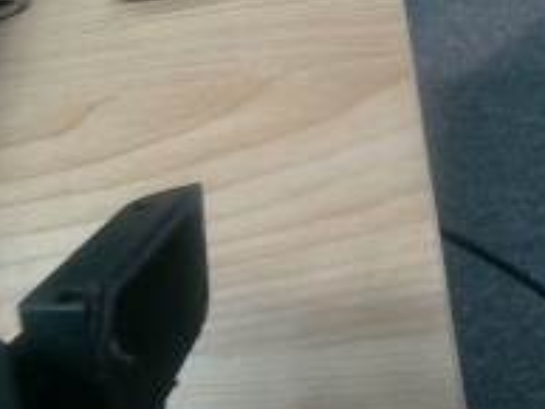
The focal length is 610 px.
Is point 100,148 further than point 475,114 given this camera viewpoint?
No

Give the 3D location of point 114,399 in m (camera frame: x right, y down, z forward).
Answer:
(-0.017, 0.022, 0.072)

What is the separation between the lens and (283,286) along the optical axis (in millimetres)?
136

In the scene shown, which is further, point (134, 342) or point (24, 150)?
point (24, 150)

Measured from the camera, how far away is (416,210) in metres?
0.139

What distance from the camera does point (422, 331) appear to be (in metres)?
0.122

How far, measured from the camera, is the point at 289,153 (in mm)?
160

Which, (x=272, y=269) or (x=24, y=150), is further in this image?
(x=24, y=150)

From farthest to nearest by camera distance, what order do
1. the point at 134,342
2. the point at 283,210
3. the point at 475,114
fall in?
1. the point at 475,114
2. the point at 283,210
3. the point at 134,342

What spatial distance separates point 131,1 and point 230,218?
0.367ft

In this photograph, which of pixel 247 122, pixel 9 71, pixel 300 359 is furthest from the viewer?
pixel 9 71

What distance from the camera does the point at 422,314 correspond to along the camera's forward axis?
12.4 centimetres

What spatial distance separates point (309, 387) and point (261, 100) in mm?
86

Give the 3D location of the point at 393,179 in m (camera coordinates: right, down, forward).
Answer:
(0.030, -0.006, 0.147)

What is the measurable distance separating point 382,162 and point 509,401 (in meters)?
0.662

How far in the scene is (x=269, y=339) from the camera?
0.423 ft

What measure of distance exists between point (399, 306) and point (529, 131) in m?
0.876

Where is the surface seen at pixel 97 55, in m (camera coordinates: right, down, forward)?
(-0.056, -0.049, 0.209)

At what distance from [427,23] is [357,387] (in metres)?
1.099

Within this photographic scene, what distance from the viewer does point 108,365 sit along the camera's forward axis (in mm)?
71

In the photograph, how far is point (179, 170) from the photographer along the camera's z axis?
0.546ft

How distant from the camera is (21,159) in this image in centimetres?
18.6

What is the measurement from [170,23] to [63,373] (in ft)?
0.526
